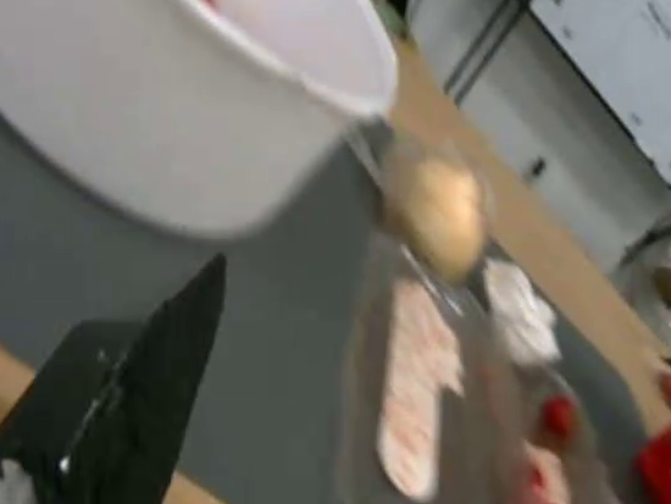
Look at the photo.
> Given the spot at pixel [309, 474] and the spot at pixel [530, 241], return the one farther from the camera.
The more distant is the spot at pixel [530, 241].
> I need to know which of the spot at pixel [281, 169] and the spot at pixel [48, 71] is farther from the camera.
The spot at pixel [281, 169] is the more distant one.
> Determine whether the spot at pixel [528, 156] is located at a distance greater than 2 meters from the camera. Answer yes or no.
Yes
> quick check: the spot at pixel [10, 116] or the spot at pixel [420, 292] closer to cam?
Pretty sure it's the spot at pixel [10, 116].
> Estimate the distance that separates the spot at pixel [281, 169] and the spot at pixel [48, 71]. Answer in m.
They're about 0.10 meters apart.
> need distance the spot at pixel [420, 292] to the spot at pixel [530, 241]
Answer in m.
About 0.37 meters.
